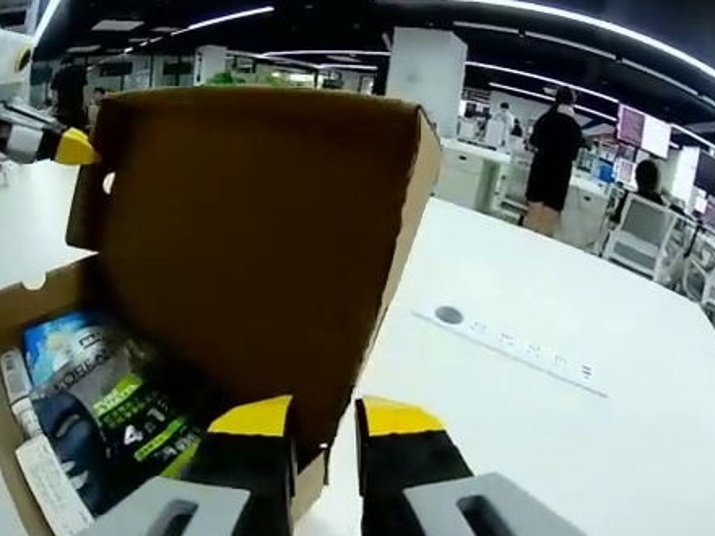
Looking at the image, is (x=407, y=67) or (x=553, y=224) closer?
(x=553, y=224)

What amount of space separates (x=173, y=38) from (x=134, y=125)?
6.815 m

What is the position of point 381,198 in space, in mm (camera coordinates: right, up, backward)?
(11, 32, -159)

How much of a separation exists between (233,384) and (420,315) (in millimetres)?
290

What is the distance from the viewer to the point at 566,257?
0.734 meters

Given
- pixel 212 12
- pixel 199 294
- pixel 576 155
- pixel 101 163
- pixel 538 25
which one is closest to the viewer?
pixel 199 294

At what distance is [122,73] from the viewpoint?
4462mm

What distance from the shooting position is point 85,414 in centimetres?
16.4

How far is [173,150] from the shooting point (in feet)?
0.726

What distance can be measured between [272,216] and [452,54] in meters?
5.891

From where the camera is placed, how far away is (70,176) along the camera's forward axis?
2.615 ft

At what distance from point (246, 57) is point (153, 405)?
6712 mm

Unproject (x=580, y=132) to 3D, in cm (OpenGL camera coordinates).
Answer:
(172.4, 98.1, -204.2)

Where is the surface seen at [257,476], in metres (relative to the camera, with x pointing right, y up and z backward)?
(-0.021, -0.046, -0.063)

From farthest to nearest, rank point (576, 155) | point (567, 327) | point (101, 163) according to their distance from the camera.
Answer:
point (576, 155) → point (567, 327) → point (101, 163)

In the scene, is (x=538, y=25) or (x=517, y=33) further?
(x=517, y=33)

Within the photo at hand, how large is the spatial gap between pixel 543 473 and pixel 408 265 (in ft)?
1.305

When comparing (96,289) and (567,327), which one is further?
(567,327)

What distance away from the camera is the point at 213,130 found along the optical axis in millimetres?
203

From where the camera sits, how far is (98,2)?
280.9 cm

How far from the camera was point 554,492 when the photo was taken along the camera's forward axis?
21.3 cm

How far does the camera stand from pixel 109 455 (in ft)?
0.468

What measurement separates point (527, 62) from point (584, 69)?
1.098 m
